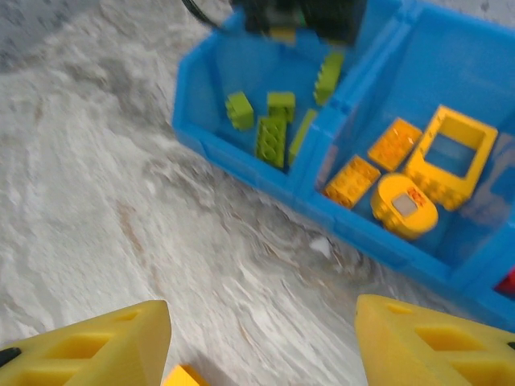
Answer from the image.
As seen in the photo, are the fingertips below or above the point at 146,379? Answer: Above
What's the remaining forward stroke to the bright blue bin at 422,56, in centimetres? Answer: 30 cm
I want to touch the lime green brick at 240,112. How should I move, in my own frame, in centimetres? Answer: Left by 2 cm, then up by 0 cm, then forward by 30 cm
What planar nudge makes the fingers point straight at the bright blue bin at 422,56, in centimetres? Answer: Right by 18 cm, then up by 6 cm
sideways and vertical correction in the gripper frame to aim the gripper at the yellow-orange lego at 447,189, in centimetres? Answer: Right by 19 cm, then down by 6 cm
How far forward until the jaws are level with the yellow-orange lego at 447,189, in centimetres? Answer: 21 cm
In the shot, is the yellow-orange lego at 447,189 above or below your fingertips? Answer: Above
